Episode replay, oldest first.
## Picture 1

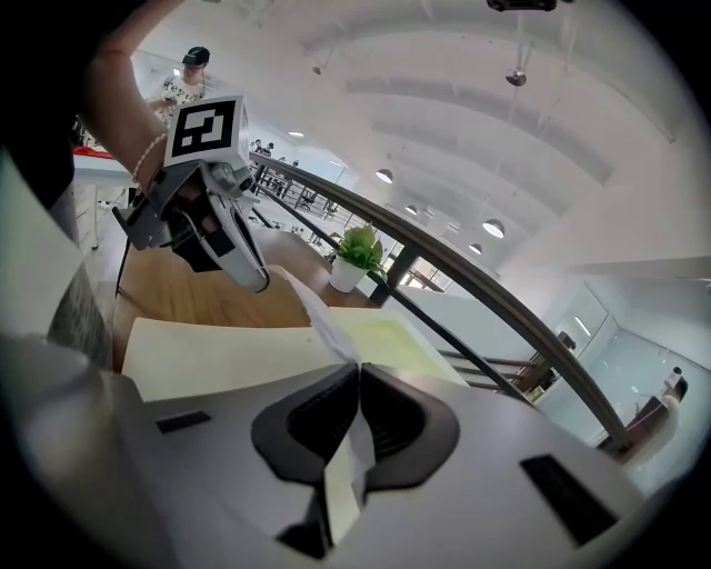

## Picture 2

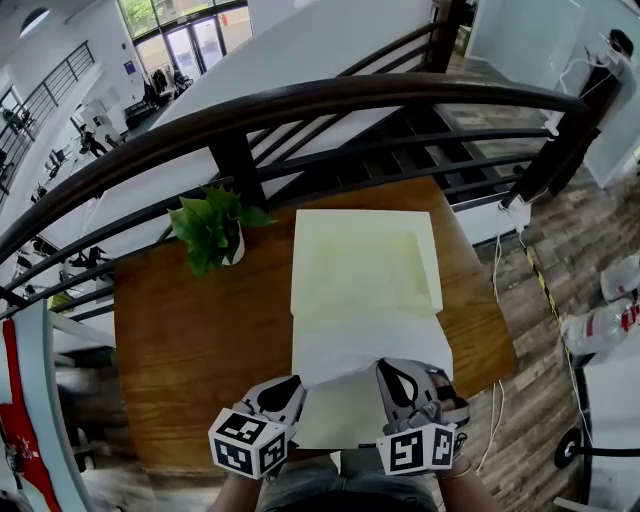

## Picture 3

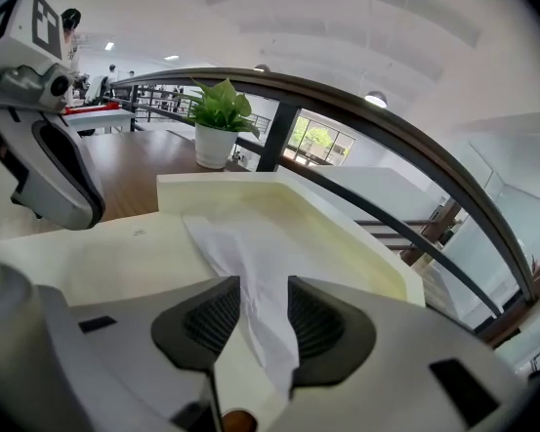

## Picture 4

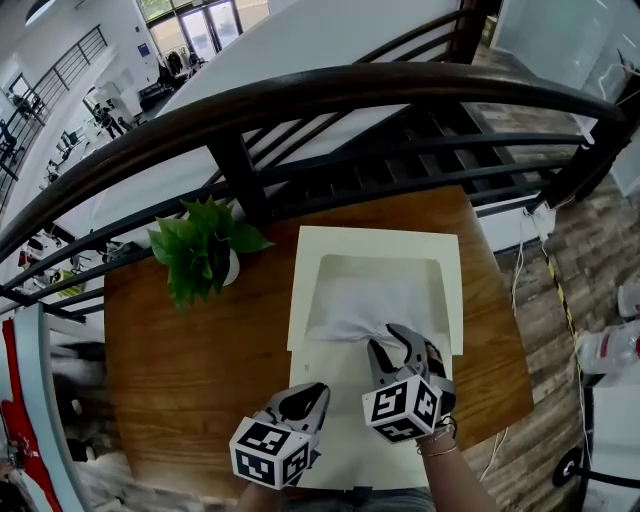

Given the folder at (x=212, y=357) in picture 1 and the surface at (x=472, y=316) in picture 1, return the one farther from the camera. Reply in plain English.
Between the folder at (x=212, y=357) in picture 1 and the surface at (x=472, y=316) in picture 1, the more distant from the lens is the surface at (x=472, y=316) in picture 1.
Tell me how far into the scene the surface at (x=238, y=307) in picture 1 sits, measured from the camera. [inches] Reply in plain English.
The distance from the camera to the surface at (x=238, y=307) in picture 1 comes out to 9.9 inches.
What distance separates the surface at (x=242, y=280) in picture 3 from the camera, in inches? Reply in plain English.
The distance between the lens and the surface at (x=242, y=280) in picture 3 is 5.8 inches.
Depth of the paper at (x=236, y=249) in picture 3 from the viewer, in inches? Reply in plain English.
The depth at the paper at (x=236, y=249) in picture 3 is 6.9 inches.
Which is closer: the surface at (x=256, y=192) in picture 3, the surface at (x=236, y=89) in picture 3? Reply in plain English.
Measured from the camera, the closer of the surface at (x=256, y=192) in picture 3 and the surface at (x=236, y=89) in picture 3 is the surface at (x=256, y=192) in picture 3.
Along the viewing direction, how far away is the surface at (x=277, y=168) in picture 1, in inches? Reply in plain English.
The surface at (x=277, y=168) in picture 1 lies at roughly 36.6 inches from the camera.
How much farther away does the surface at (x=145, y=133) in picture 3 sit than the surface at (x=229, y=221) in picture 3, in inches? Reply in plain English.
The difference in camera distance, the surface at (x=145, y=133) in picture 3 minus the surface at (x=229, y=221) in picture 3, is 7.7 inches.
